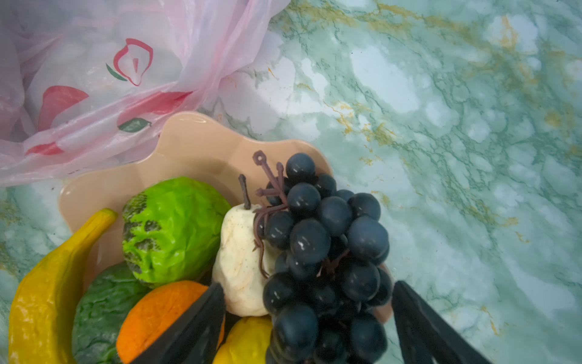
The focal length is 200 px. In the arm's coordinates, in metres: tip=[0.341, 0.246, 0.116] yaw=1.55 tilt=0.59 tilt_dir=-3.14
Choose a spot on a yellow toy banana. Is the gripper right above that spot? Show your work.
Yellow toy banana: pixel (65, 264)
Spot straight below the gripper: (303, 293)
Gap right in the image ≈ -0.163 m
Gap up in the image ≈ 0.001 m
Image right, in the arm's axes = (cos(yaw), sin(yaw)) = (cos(1.55), sin(1.55)) = (0.021, 1.000)
Image up, in the arm's axes = (-sin(yaw), cos(yaw)) = (-1.000, 0.021)
Move = gap right * image right + gap up * image up = -0.163 * (0.021, 1.000) + 0.001 * (-1.000, 0.021) = (-0.004, -0.163) m
Goal = tip + move = (0.341, 0.246) + (-0.004, -0.163) = (0.337, 0.083) m
Distance to move = sqrt((-0.004)^2 + (-0.163)^2) = 0.163 m
Lined up (within 0.02 m)? 0.163 >= 0.02, so no
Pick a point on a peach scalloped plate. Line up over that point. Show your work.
Peach scalloped plate: pixel (201, 150)
Spot straight below the gripper: (303, 293)
Gap right in the image ≈ -0.084 m
Gap up in the image ≈ 0.078 m
Image right, in the arm's axes = (cos(yaw), sin(yaw)) = (cos(1.55), sin(1.55)) = (0.021, 1.000)
Image up, in the arm's axes = (-sin(yaw), cos(yaw)) = (-1.000, 0.021)
Move = gap right * image right + gap up * image up = -0.084 * (0.021, 1.000) + 0.078 * (-1.000, 0.021) = (-0.080, -0.082) m
Goal = tip + move = (0.341, 0.246) + (-0.080, -0.082) = (0.261, 0.164) m
Distance to move = sqrt((-0.080)^2 + (-0.082)^2) = 0.115 m
Lined up before the move (within 0.02 m)? 0.115 >= 0.02, so no
